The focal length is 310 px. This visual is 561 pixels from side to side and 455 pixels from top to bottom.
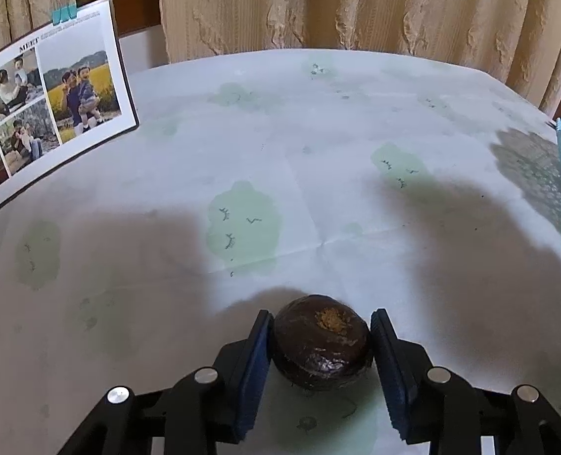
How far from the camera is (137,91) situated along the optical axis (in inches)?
12.04

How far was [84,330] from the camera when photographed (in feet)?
0.427

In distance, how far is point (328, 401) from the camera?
0.360 ft

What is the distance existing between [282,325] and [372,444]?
63mm

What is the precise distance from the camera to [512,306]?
128mm

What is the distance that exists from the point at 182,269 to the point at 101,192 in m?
0.110

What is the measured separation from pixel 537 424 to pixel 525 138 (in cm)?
35.8

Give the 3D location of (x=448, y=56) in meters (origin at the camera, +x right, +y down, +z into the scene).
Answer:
(0.426, -0.466, 0.624)

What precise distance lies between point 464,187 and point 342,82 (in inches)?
7.91

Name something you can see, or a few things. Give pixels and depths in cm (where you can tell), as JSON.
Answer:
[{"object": "photo calendar", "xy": [29, 122]}, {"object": "dark brown round fruit", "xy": [321, 342], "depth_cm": 9.9}]

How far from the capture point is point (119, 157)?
0.769 feet

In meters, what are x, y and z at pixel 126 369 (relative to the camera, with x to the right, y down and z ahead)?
(-0.074, 0.064, 0.118)

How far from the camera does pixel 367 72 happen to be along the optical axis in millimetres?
350

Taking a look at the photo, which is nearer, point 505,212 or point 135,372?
point 135,372

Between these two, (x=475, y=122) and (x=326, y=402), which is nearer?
(x=326, y=402)

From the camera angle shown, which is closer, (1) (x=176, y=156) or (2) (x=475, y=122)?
(1) (x=176, y=156)

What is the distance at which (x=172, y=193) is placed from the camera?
197 millimetres

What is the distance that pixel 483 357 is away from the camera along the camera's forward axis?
0.113 meters
